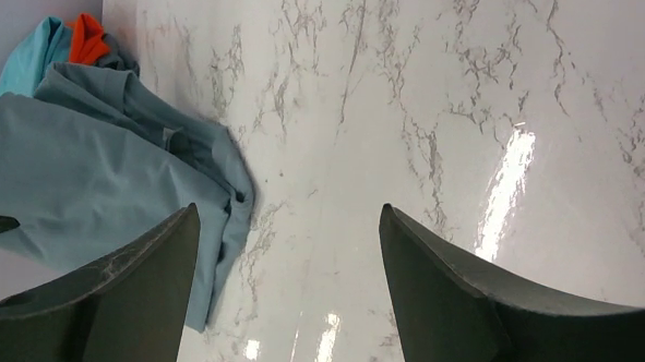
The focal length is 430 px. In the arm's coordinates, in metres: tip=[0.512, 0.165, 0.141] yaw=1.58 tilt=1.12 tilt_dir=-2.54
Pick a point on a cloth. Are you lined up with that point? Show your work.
Cloth: at (93, 159)
Going straight down, the gripper lands at: (467, 191)
Error right in the picture ~ -0.325 m
Error up in the picture ~ 0.014 m
Picture right, in the arm's axes = (cos(yaw), sin(yaw)) = (cos(1.58), sin(1.58)) = (-0.009, 1.000)
Picture up, in the arm's axes = (-sin(yaw), cos(yaw)) = (-1.000, -0.009)
Move = error right * picture right + error up * picture up = -0.325 * (-0.009, 1.000) + 0.014 * (-1.000, -0.009) = (-0.011, -0.325) m
Goal = tip + move = (0.512, 0.165) + (-0.011, -0.325) = (0.501, -0.160) m
Distance to move = sqrt((-0.011)**2 + (-0.325)**2) = 0.325 m
Lined up (within 0.02 m)? 0.325 >= 0.02, so no
